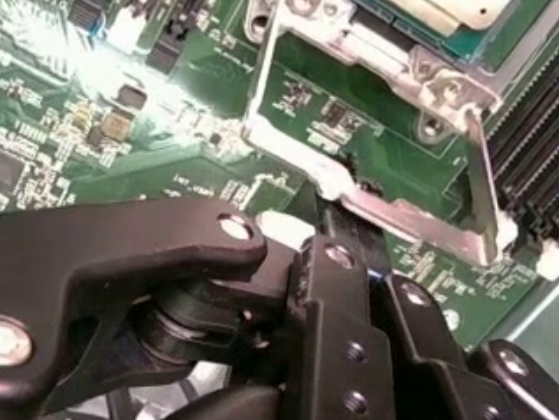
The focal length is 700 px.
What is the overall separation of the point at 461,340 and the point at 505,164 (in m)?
0.066

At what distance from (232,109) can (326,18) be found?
37 mm

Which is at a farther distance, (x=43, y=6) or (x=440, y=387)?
(x=43, y=6)

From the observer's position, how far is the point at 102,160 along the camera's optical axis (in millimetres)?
202

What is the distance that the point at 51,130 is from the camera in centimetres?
19.7

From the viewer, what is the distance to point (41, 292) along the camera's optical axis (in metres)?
0.079

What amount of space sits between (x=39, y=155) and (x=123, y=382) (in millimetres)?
114

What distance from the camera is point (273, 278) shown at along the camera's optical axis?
120 millimetres

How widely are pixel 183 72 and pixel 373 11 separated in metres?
0.053

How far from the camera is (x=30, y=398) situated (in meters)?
0.067

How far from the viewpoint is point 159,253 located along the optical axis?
3.87 inches

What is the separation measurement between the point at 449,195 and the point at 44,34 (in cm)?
12.2

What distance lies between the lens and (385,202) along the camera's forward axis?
15.5 centimetres

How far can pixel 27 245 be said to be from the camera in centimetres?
8.6

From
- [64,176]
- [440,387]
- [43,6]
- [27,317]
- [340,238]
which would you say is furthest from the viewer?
[64,176]

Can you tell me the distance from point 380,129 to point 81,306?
0.418ft

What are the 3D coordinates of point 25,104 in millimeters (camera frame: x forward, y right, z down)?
(194, -70, -29)

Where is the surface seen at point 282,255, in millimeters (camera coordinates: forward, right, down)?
(128, 0, 9)

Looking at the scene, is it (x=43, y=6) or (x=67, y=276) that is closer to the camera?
(x=67, y=276)

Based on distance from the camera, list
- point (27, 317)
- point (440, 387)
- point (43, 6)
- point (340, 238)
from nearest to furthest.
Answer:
point (27, 317) → point (440, 387) → point (340, 238) → point (43, 6)

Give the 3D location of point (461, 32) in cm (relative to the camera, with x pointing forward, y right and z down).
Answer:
(18.1, 4.7, -4.6)

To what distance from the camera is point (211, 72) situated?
0.191 m

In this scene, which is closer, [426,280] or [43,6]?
[43,6]
